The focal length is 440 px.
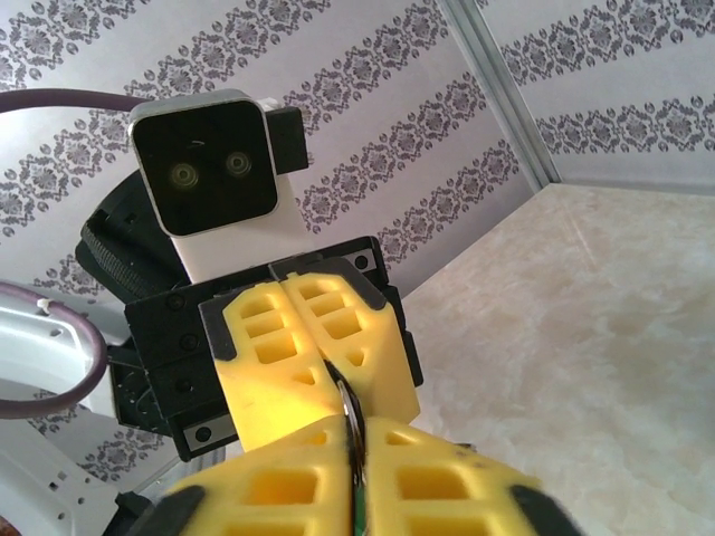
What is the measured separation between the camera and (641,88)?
21.02 inches

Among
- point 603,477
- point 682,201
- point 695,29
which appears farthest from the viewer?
point 682,201

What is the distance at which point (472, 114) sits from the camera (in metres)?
0.76

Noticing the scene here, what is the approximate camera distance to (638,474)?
315 millimetres

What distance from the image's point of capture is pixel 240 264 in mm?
167

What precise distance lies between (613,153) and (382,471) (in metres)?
0.71

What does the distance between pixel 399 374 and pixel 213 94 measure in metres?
0.11

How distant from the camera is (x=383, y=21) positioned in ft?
2.25

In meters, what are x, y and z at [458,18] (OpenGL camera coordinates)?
(0.162, 0.408, -0.699)

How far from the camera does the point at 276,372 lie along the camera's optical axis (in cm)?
10.6

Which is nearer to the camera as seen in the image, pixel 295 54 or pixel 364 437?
pixel 364 437

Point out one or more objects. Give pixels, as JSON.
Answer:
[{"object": "bright green plastic tag", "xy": [356, 520]}]

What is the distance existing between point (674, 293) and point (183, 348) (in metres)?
0.46

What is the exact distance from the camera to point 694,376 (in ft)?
1.14

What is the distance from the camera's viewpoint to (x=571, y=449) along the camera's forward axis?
0.36m

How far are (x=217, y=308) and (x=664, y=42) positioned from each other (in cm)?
57.2

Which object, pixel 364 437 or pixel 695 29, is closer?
pixel 364 437

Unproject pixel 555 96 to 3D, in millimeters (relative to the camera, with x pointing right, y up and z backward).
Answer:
(304, 271, -670)
